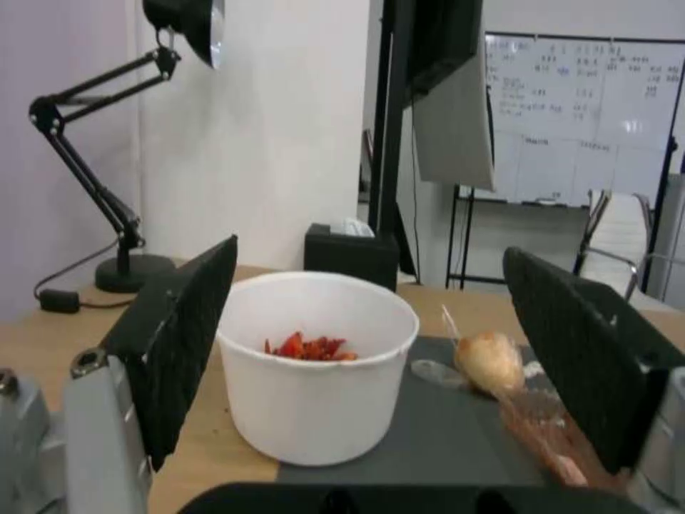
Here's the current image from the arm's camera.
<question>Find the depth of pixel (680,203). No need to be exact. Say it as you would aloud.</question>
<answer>Two thousand six hundred eighty-three millimetres</answer>
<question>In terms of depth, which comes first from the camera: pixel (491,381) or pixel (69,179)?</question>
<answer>Pixel (491,381)</answer>
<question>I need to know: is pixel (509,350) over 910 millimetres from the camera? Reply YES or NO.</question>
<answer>NO</answer>
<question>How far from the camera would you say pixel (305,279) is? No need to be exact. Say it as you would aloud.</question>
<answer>Four hundred ninety-seven millimetres</answer>
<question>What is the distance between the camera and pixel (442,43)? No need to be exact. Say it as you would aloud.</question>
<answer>Seven hundred ninety-three millimetres</answer>
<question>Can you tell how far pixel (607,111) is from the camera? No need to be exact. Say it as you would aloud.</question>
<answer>Two thousand six hundred thirty-eight millimetres</answer>
